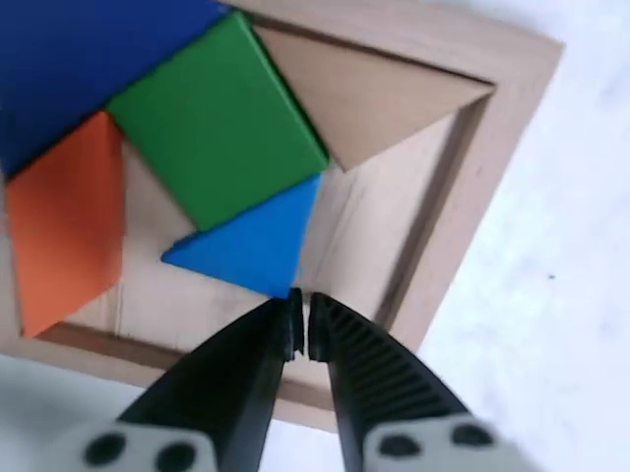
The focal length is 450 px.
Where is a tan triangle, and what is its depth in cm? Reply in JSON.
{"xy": [364, 93], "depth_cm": 9.4}
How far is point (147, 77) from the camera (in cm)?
9.5
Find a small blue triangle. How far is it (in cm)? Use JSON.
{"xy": [251, 247], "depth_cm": 11.5}
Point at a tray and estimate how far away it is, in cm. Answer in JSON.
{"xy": [463, 226], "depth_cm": 10.7}
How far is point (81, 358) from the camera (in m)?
0.14
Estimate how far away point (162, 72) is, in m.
0.09
